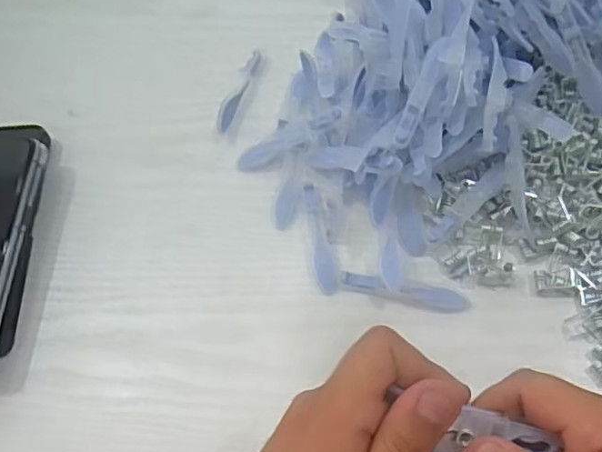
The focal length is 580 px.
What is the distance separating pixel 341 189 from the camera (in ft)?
1.25

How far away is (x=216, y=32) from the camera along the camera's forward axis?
48.3 centimetres

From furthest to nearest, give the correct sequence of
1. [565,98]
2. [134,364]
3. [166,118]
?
[166,118] → [565,98] → [134,364]

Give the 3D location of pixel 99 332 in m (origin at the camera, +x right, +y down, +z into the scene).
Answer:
(-0.120, 0.066, 0.364)

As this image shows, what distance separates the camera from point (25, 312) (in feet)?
1.22

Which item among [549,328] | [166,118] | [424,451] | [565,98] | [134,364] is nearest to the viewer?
[424,451]

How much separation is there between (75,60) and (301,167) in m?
0.21

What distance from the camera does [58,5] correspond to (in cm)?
51.9

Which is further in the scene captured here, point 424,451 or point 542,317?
point 542,317

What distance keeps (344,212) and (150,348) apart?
0.14 meters

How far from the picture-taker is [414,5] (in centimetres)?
38.4

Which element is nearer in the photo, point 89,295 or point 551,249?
point 551,249

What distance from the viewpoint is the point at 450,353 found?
1.046 feet

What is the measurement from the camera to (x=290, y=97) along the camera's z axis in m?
0.42

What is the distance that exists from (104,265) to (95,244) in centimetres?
1.8

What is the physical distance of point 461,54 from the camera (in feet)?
1.16

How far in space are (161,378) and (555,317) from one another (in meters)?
0.23

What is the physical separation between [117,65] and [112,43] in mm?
24

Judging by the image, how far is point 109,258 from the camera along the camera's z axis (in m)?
0.40

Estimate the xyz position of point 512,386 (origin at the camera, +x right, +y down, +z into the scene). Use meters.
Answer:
(0.091, 0.069, 0.234)

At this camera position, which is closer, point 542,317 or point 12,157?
point 542,317

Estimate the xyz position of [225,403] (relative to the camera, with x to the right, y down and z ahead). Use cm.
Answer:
(-4.3, 10.2, 32.9)

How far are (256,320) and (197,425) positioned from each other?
0.225 feet
